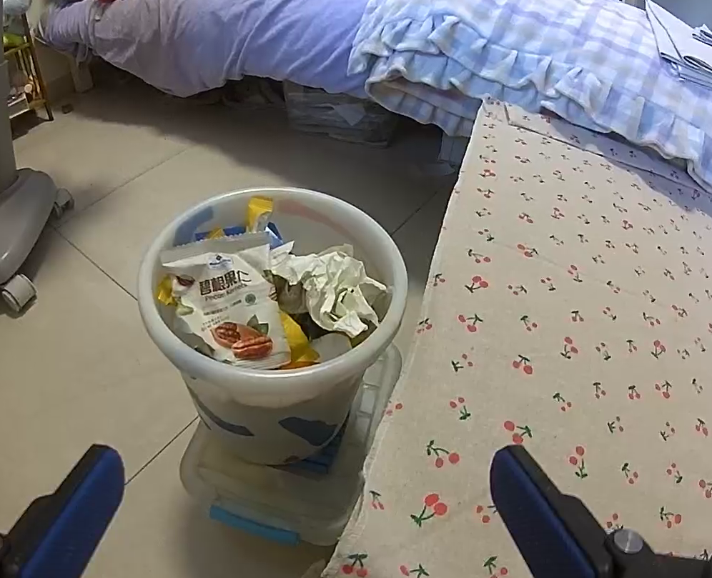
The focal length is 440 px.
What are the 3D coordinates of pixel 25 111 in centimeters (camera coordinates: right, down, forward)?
(-110.8, -65.5, 111.1)

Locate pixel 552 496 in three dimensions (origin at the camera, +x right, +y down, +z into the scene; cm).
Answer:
(4.4, 4.3, 8.1)

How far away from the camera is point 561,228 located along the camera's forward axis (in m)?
0.355

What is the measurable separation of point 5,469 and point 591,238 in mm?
759

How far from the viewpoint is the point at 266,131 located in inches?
42.89

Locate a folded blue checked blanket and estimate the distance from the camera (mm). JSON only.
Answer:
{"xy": [575, 71], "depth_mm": 458}

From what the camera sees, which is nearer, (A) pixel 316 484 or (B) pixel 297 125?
(A) pixel 316 484

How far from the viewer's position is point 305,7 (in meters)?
0.710

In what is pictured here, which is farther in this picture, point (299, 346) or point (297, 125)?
point (297, 125)

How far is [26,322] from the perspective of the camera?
609mm

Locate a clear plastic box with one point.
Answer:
(274, 492)

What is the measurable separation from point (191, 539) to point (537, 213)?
50.0 centimetres

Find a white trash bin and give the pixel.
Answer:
(278, 371)

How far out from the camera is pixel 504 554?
0.169 meters

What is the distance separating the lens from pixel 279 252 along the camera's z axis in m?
0.313

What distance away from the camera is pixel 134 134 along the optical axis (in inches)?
43.00

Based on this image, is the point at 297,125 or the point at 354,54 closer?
the point at 354,54

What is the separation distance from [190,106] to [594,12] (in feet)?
3.727

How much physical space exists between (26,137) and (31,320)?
38.15 inches

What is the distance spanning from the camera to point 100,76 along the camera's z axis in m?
1.433
